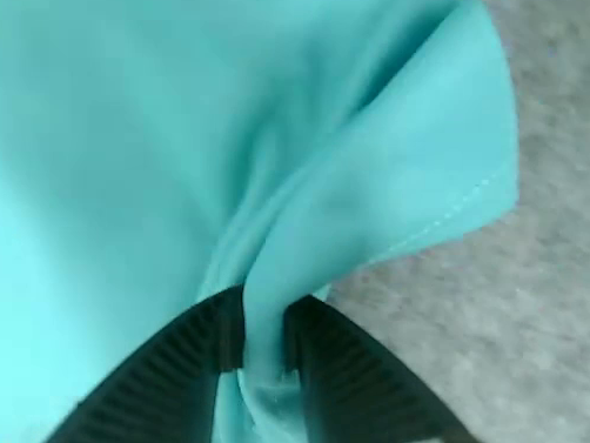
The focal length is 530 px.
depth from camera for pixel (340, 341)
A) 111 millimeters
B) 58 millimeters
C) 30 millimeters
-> A)
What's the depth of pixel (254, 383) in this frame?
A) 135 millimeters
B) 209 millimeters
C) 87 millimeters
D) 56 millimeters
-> A)
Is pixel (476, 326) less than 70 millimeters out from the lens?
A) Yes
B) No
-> B)
